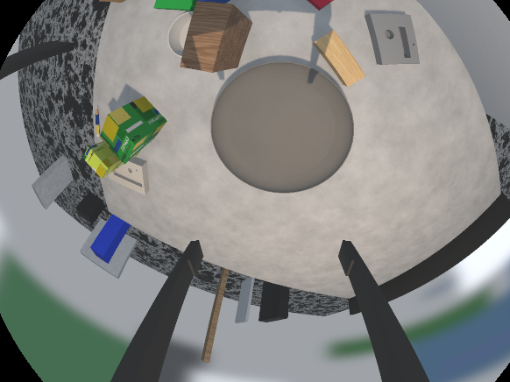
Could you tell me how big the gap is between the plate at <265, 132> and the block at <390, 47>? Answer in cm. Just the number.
8.2
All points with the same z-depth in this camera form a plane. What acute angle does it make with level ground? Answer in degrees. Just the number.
41
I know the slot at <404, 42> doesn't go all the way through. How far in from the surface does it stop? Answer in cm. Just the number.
1.7
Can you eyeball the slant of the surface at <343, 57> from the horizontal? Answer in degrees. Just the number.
0
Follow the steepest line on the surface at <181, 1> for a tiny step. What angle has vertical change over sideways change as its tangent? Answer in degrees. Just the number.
0
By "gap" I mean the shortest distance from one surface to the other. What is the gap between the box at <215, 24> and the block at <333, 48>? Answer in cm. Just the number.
9.3
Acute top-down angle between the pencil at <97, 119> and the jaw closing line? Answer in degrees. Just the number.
63
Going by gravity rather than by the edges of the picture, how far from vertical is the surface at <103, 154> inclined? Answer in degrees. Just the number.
25
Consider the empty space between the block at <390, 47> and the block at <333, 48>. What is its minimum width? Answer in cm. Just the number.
3.7
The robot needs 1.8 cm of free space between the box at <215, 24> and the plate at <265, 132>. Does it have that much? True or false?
false
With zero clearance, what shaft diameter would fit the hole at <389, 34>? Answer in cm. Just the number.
1.6
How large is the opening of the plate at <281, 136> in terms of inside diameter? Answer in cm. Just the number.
23.4
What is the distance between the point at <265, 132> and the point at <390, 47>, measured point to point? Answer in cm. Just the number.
25.2
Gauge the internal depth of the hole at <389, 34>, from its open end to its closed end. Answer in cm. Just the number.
1.2
